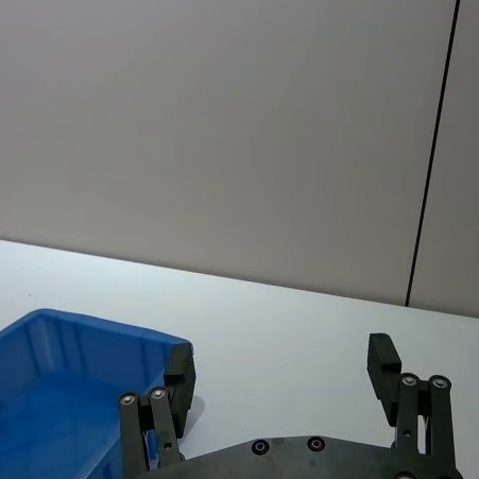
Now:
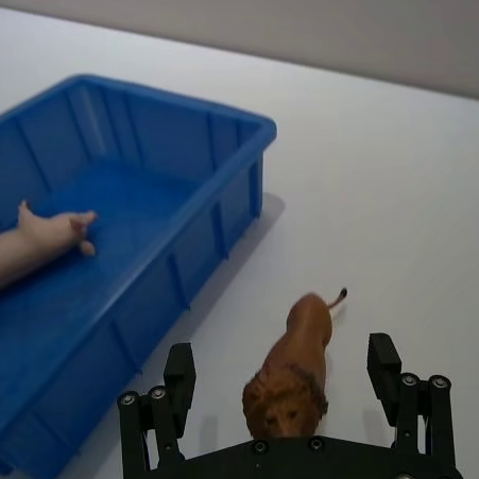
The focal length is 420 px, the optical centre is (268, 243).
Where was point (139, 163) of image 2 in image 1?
[83, 375]
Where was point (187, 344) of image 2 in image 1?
out of view
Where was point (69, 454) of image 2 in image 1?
out of view
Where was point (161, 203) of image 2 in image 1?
[100, 412]
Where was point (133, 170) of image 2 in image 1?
[77, 382]
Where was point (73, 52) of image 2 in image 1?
[31, 273]
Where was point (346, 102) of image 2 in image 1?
[257, 308]
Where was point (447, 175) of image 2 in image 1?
[334, 367]
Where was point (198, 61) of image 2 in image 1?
[138, 277]
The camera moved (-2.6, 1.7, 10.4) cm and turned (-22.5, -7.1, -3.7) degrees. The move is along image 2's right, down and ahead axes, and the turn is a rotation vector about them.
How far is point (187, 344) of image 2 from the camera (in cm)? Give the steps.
Match in image 1: out of view, so can't triangulate
Estimated depth ≈ 16.8 cm
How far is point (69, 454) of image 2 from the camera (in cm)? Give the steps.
Match in image 1: out of view, so can't triangulate
Estimated depth ≈ 19.3 cm
